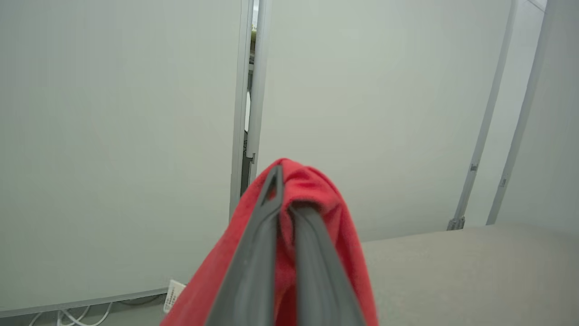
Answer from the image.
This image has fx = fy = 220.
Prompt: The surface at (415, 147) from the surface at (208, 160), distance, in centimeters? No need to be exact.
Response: 82 cm

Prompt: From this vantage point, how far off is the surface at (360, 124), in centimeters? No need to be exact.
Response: 79 cm

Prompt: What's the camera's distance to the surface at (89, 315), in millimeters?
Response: 618 mm

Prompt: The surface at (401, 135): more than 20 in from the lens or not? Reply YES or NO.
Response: YES

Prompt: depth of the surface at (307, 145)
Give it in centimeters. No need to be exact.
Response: 73 cm

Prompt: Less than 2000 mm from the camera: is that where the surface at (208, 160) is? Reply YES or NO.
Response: YES

